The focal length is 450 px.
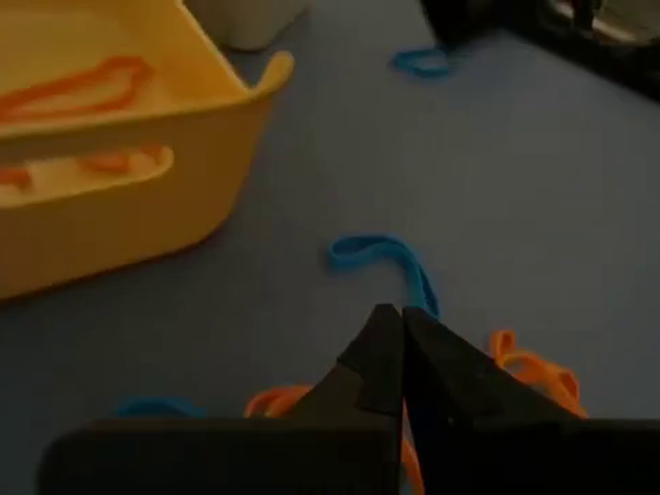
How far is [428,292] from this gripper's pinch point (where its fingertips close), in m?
0.093

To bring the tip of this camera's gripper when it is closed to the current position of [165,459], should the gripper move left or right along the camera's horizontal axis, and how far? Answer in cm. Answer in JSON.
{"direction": "left", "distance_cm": 3.2}

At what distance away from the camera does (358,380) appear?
0.068 metres

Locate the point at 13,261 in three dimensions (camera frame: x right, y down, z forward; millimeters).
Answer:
(-94, 4, 138)

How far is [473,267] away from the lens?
21.9 cm

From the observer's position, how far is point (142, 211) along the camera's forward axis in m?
0.148

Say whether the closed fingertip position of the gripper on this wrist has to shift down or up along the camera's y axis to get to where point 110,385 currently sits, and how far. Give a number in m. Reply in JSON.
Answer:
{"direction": "down", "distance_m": 0.025}

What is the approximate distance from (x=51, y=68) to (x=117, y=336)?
150 millimetres

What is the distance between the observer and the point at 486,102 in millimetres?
330

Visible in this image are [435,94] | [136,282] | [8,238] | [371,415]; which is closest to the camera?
[371,415]

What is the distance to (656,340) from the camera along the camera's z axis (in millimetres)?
216

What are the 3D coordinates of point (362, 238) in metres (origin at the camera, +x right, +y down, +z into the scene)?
(0.015, -0.004, 0.208)

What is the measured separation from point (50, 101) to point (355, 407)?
0.728 feet

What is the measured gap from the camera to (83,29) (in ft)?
0.815

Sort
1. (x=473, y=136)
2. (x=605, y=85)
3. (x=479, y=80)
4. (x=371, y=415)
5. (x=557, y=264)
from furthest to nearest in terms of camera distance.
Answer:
1. (x=605, y=85)
2. (x=479, y=80)
3. (x=473, y=136)
4. (x=557, y=264)
5. (x=371, y=415)

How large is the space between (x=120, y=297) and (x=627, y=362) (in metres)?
0.226

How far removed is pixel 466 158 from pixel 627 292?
0.121 metres

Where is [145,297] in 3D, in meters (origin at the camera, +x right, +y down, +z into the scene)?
(-0.068, 0.019, 0.170)

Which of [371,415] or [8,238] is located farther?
[8,238]

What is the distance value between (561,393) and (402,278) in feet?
0.266

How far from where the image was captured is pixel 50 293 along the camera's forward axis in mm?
163

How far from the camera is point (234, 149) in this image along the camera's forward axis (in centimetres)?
14.6

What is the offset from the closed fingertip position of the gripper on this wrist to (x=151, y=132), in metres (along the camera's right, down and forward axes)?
(-0.066, -0.051, 0.014)

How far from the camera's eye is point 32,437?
134 millimetres

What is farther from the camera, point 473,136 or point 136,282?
point 473,136

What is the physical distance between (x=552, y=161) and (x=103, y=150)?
28.3 cm

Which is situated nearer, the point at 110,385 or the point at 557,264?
the point at 110,385
